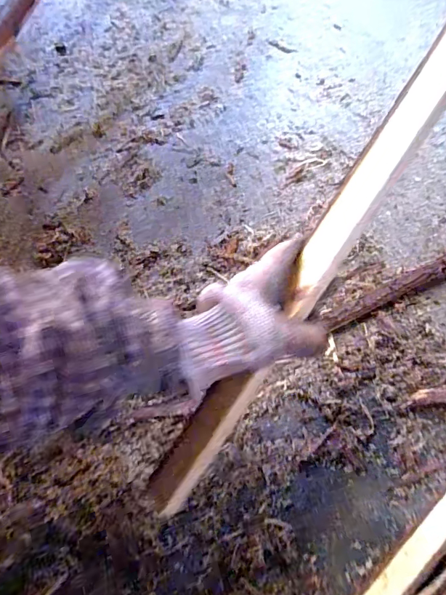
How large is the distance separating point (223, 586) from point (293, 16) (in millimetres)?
912

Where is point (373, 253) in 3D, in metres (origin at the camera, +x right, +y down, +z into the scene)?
(0.188, -0.054, 0.523)

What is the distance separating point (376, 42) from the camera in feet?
2.56

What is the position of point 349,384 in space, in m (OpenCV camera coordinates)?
(0.133, 0.091, 0.437)

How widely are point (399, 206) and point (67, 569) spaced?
545 mm

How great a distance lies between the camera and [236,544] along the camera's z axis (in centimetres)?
36.0

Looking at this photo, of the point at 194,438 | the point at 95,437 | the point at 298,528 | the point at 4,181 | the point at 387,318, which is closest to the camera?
the point at 194,438

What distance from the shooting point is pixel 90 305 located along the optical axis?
0.28 metres

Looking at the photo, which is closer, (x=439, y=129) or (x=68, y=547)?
(x=68, y=547)

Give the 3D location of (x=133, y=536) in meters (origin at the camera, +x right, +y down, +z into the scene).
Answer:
(-0.078, 0.209, 0.374)

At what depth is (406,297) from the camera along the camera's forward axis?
48.8 centimetres

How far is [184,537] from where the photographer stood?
1.224 feet

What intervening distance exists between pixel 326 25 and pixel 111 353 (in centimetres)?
81.1

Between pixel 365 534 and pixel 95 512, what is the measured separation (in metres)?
0.24

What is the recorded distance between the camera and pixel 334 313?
0.47 metres

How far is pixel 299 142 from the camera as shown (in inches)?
24.69

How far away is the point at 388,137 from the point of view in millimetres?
339

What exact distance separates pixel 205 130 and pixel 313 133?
0.16 m

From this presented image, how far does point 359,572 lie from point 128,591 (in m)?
0.19

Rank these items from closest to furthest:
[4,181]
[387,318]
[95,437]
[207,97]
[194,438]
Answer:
1. [194,438]
2. [95,437]
3. [387,318]
4. [4,181]
5. [207,97]

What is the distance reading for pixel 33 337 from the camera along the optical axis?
0.779 ft

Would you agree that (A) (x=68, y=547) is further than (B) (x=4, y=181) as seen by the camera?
No

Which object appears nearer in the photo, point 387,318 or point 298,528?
point 298,528
